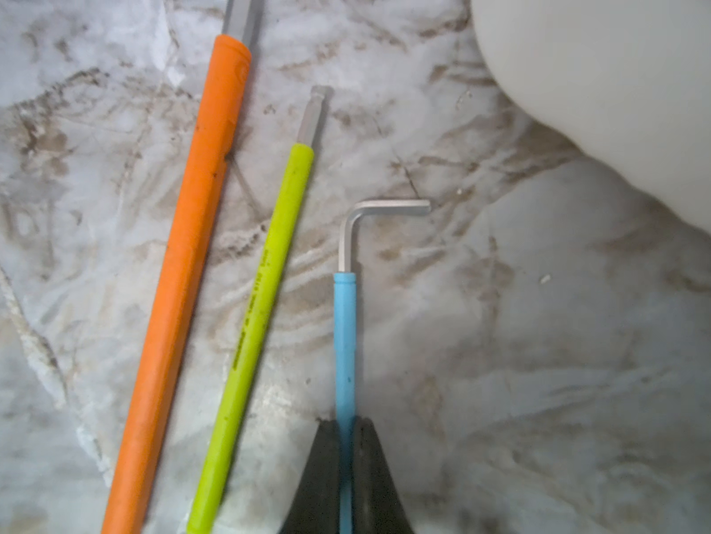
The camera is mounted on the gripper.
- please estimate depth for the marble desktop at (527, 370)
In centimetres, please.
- In this image, the depth of the marble desktop at (527, 370) is roughly 9.5 cm.
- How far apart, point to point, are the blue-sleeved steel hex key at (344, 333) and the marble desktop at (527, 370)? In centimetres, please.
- A straight line from the blue-sleeved steel hex key at (344, 333) to the marble desktop at (527, 370) would be 5.8 cm long.
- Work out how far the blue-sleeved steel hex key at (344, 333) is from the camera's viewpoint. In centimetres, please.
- Relative to the camera, the blue-sleeved steel hex key at (344, 333) sits at a depth of 9.4 cm.
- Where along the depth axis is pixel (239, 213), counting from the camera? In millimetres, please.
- The camera sees pixel (239, 213) at a depth of 102 mm.
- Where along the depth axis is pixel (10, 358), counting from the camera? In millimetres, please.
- Seen from the camera, pixel (10, 358) lies at a depth of 108 mm.
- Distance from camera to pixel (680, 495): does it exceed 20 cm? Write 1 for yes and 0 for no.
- 0
